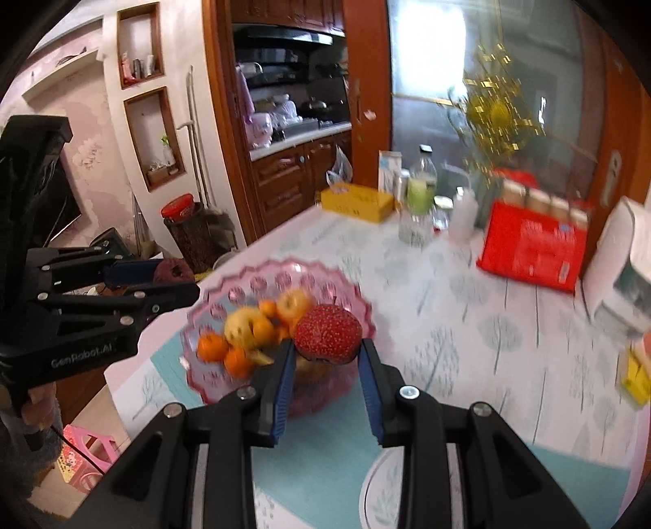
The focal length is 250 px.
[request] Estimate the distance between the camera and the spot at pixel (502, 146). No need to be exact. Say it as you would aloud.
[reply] Forty-four centimetres
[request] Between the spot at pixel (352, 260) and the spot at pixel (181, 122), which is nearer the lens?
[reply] The spot at pixel (352, 260)
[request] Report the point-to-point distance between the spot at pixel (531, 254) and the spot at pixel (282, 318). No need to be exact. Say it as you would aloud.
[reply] Fifty centimetres
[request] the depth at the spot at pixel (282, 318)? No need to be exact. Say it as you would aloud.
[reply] Thirty-six centimetres
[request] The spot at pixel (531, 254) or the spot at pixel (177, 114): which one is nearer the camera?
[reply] The spot at pixel (531, 254)
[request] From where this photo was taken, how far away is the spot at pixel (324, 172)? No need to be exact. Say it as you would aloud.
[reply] One hundred seventy-seven centimetres
